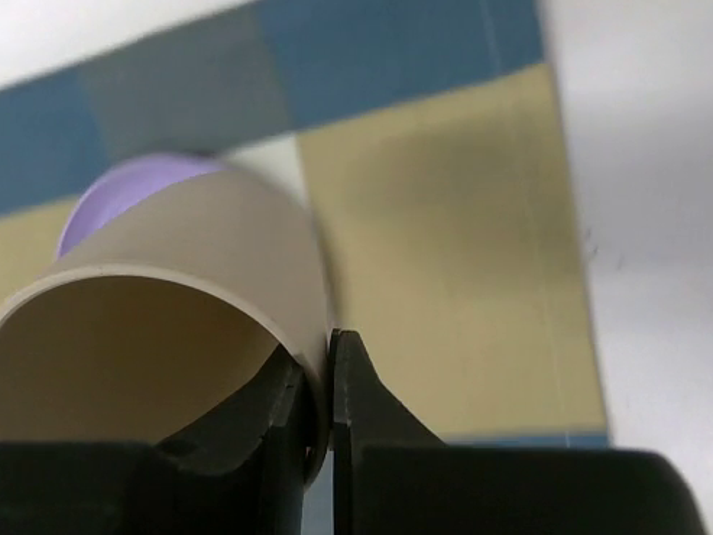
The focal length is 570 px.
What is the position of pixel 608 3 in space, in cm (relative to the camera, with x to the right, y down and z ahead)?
(12.2, -12.8, 27.5)

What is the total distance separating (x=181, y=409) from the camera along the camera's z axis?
16.8 cm

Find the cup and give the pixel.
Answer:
(161,318)

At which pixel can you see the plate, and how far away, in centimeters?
(117, 195), 36.2 centimeters

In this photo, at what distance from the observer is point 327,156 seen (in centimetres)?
33.1

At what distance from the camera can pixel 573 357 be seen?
0.307 metres

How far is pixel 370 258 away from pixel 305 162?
68mm

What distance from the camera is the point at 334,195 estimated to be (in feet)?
1.093

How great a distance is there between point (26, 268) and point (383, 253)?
10.85 inches

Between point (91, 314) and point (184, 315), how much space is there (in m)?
0.034

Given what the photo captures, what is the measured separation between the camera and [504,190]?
0.997 feet

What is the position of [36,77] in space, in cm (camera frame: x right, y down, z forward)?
(-22.1, -13.2, 38.6)

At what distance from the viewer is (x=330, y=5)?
0.316m

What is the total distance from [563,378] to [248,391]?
0.251m

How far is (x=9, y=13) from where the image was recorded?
38.6cm

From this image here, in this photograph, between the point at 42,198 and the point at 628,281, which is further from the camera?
the point at 42,198

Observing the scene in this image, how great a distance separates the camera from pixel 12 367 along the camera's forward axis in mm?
128

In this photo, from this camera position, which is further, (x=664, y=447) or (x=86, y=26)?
(x=86, y=26)

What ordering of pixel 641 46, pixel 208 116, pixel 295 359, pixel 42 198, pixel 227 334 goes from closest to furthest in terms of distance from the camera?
1. pixel 295 359
2. pixel 227 334
3. pixel 641 46
4. pixel 208 116
5. pixel 42 198
